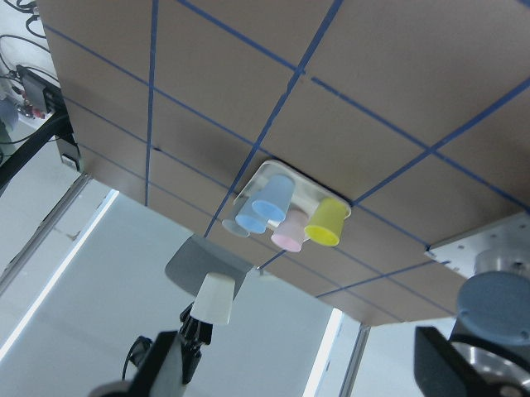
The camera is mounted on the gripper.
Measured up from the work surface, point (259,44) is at zero centimetres.
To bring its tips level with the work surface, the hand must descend forty centimetres.
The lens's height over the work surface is forty-three centimetres.
